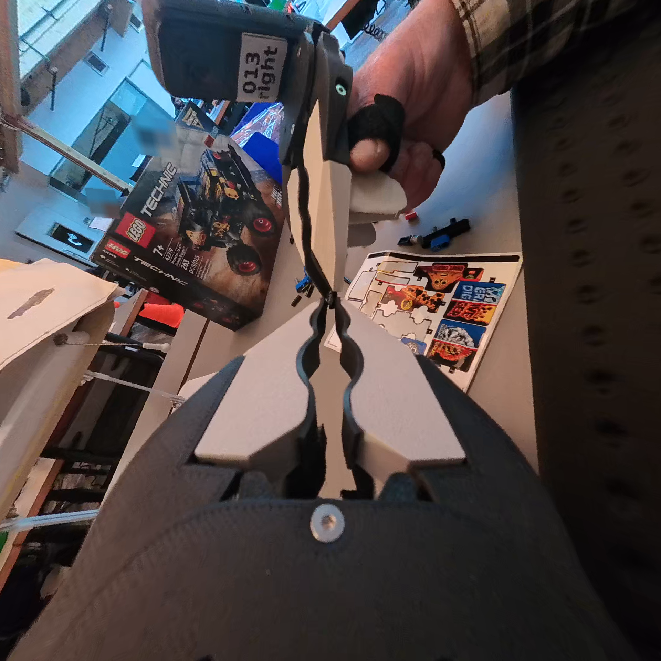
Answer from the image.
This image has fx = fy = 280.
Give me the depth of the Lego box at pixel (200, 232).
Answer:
35.0 centimeters.
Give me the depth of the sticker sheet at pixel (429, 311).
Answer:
21.4 centimeters.
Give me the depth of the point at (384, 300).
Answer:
24.9 centimeters.
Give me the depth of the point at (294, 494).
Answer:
21.2 centimeters.
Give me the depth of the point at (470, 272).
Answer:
20.4 centimeters.
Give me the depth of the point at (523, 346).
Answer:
16.2 centimeters.
